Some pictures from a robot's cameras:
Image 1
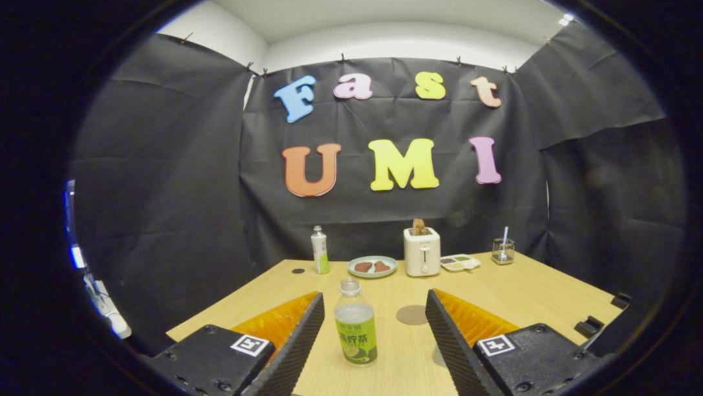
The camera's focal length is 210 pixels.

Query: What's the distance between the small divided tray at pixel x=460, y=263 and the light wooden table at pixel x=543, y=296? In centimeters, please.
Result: 40.3 cm
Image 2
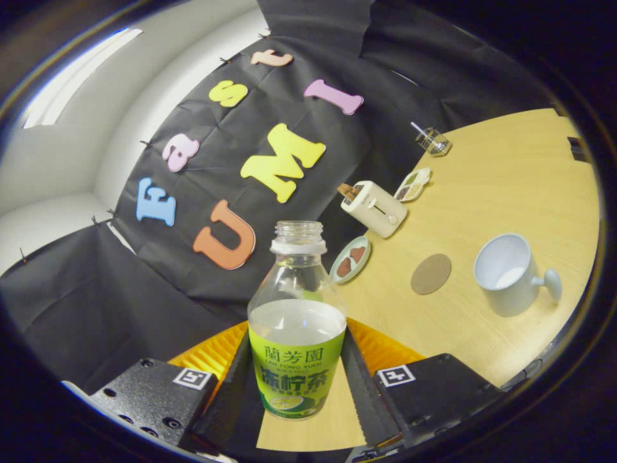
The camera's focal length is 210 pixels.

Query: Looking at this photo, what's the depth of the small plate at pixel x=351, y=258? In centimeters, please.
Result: 73.2 cm
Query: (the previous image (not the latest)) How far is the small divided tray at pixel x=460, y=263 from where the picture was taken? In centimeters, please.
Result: 71.2 cm
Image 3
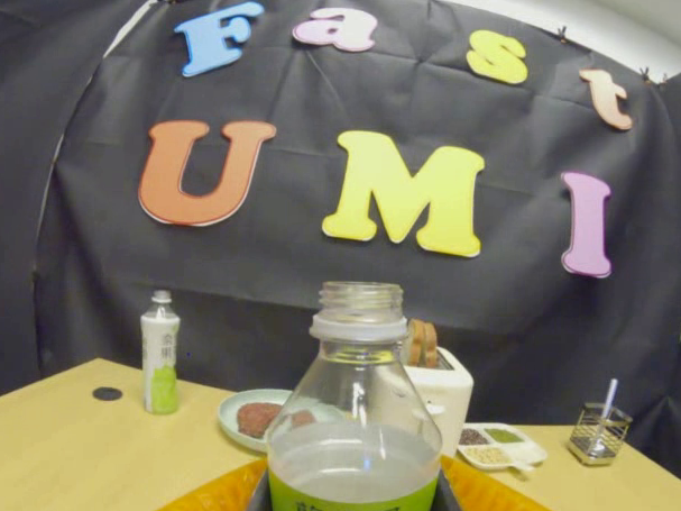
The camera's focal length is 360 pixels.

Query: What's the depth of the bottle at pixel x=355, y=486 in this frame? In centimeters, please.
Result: 8.1 cm
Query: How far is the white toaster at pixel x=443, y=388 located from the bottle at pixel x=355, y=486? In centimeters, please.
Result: 34.8 cm
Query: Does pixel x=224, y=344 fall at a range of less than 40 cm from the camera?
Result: no
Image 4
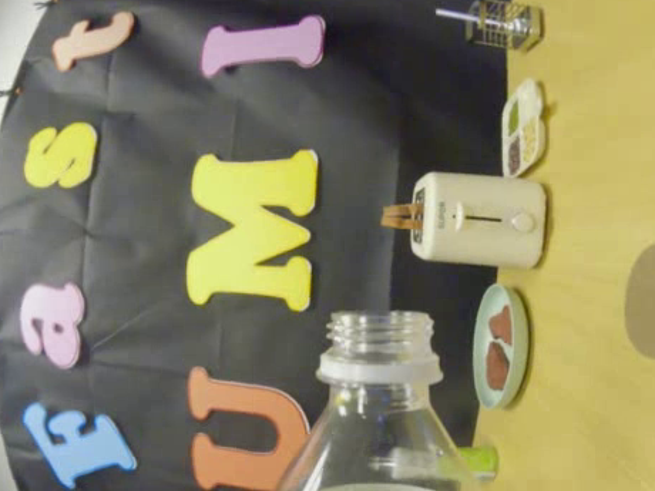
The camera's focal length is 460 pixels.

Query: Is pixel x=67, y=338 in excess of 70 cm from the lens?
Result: yes
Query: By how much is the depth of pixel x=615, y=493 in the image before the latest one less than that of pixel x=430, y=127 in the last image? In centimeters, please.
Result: 58.4 cm
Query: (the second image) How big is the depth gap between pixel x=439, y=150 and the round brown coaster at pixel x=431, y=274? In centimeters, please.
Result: 25.0 cm
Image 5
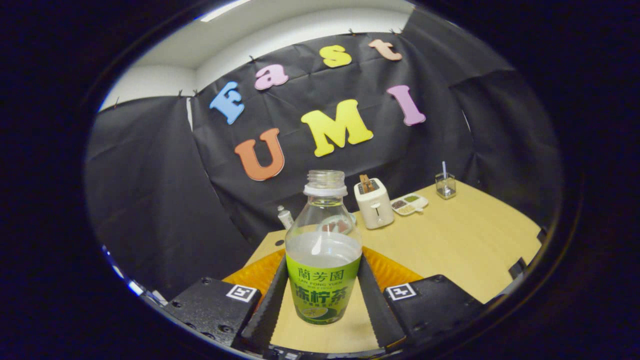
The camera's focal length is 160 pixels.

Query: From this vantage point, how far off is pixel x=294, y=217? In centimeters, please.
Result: 95.2 cm
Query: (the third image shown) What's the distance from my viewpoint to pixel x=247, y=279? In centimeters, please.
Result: 72.6 cm
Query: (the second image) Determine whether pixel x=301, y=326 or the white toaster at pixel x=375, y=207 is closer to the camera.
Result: pixel x=301, y=326
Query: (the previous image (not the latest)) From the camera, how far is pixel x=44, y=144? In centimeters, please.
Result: 103.7 cm
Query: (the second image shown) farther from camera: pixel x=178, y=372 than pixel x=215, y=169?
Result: no
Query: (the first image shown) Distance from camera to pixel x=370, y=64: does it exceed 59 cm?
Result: yes
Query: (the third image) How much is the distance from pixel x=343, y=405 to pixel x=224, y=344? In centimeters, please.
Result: 67.3 cm
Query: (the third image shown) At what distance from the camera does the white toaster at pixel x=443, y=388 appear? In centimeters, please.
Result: 39.0 cm
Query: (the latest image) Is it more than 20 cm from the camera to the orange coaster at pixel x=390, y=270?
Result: no
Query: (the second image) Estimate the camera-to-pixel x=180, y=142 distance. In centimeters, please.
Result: 86.4 cm
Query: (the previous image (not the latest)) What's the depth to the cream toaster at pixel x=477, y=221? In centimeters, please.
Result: 55.7 cm
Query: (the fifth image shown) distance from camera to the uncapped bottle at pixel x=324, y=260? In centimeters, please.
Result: 9.3 cm
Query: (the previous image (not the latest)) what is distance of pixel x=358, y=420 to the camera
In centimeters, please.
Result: 9.7 cm
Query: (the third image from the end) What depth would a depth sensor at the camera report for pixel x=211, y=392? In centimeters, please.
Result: 61.8 cm
